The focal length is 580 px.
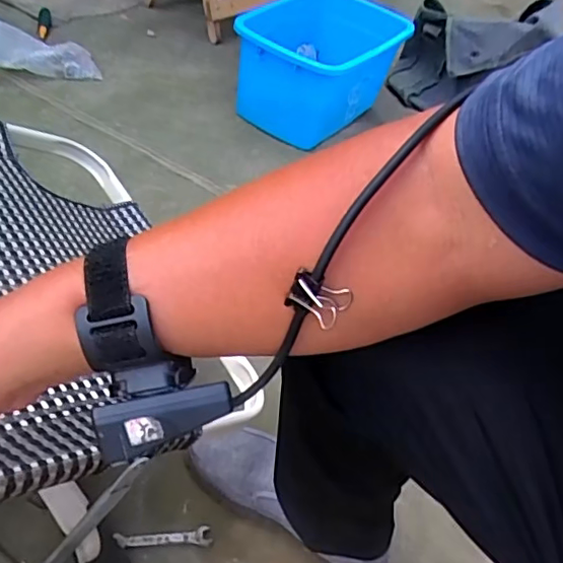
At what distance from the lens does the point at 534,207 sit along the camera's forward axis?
229mm

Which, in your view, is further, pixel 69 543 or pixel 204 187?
pixel 204 187

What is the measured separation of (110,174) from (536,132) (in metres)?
0.73

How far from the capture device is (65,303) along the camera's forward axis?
0.854 ft

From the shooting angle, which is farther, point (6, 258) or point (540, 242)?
point (6, 258)

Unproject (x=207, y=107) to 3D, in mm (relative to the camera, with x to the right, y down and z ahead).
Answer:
(-170, -398, 1296)

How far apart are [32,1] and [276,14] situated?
2.399ft

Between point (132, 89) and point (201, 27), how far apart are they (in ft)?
1.24

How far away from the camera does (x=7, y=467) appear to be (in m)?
0.40

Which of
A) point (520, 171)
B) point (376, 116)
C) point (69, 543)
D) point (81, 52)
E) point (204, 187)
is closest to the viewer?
point (520, 171)

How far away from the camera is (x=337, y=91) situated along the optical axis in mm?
1196

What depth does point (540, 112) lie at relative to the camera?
21.7 centimetres

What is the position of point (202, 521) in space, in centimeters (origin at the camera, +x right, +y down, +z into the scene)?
(-9.3, 27.9, 67.6)

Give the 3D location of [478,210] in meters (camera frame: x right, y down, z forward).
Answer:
(0.080, -0.030, 0.247)

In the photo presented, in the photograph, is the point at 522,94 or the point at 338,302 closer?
the point at 522,94

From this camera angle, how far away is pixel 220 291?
0.26 m

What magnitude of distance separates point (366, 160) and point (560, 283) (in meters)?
0.10

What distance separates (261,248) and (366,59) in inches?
38.15

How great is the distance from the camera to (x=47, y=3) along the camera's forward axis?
5.000ft

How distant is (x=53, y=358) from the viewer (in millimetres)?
264

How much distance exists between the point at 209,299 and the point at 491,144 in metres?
0.13

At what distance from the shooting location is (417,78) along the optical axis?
1422 millimetres

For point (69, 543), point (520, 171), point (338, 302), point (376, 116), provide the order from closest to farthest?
1. point (520, 171)
2. point (338, 302)
3. point (69, 543)
4. point (376, 116)
